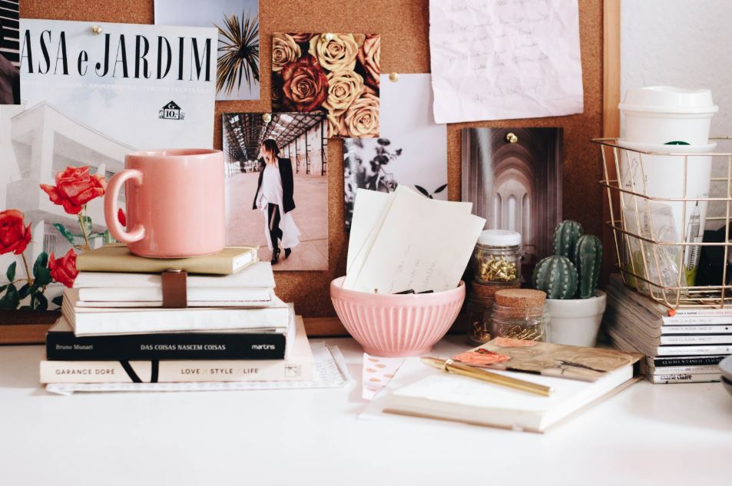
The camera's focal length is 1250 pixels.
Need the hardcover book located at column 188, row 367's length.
It's 224 millimeters long.
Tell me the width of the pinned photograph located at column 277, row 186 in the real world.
Maybe 95 millimeters.
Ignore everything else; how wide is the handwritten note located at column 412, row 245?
Around 98 millimeters across.
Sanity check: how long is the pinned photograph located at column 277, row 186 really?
Roughly 148 millimeters.
